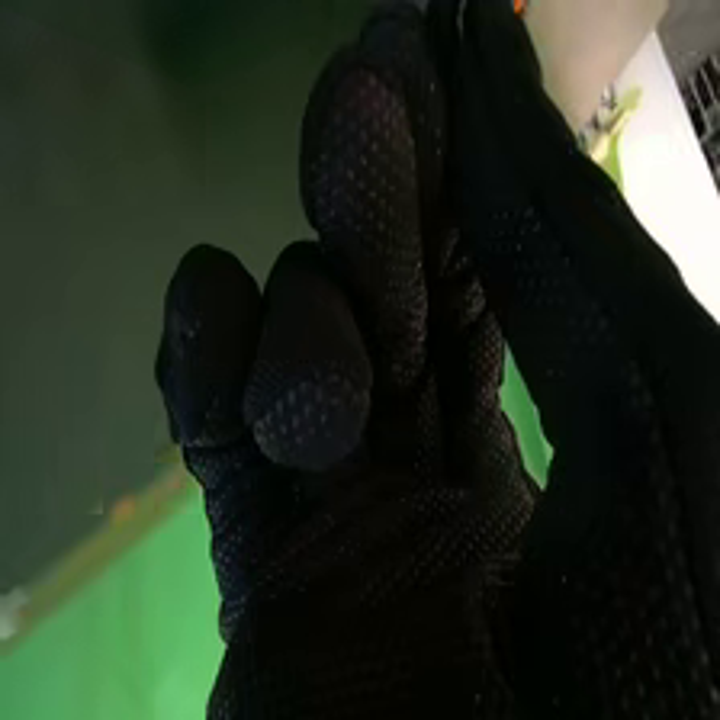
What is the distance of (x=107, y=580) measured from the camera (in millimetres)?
775

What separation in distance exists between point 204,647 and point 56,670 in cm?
28.4

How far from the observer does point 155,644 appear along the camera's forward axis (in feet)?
2.54

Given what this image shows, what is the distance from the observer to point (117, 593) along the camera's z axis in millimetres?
775

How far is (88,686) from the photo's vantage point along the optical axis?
0.74 meters

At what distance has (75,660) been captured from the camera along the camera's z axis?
0.74m

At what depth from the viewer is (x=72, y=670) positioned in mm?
743

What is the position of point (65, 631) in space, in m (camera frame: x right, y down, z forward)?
(-0.620, 0.322, 0.750)

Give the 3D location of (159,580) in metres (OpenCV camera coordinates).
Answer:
(-0.450, 0.277, 0.793)

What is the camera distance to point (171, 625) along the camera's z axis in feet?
2.58

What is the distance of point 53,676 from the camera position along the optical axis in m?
0.74
